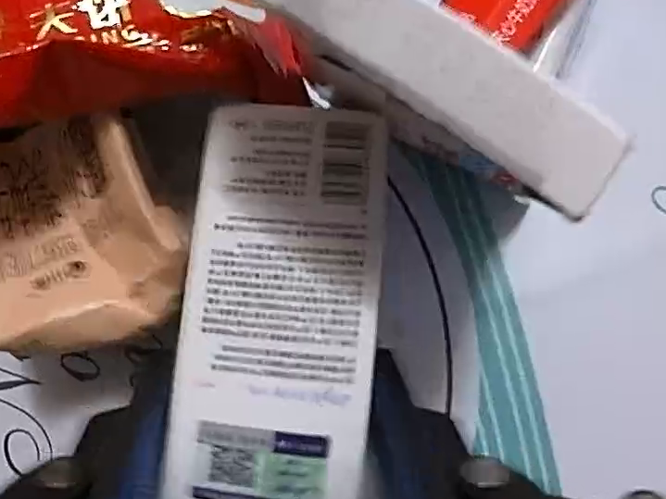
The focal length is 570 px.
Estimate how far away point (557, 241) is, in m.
0.128
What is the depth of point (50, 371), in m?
0.139
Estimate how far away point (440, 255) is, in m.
0.132
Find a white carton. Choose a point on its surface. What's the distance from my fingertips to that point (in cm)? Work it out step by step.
Where the fingertips would meet: pixel (273, 372), depth: about 12.9 cm
White carton: pixel (269, 408), depth: about 9.5 cm
Forward = object depth - fingertip depth = 9.5 - 12.9 = -3.4 cm
Right of the fingertips: about -0.1 cm
Down from the fingertips: about -0.3 cm
Distance = sqrt(forward^2 + right^2 + down^2) = sqrt((-3.4)^2 + (-0.1)^2 + (-0.3)^2) = 3.4 cm
